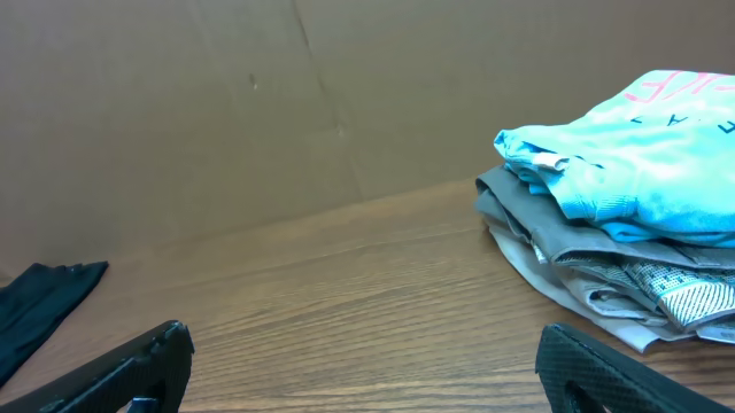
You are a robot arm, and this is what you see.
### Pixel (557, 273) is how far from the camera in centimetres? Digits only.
31.2

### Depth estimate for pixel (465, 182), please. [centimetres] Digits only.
60.0

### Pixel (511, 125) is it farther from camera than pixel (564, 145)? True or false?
True.

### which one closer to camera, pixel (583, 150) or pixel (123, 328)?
pixel (583, 150)

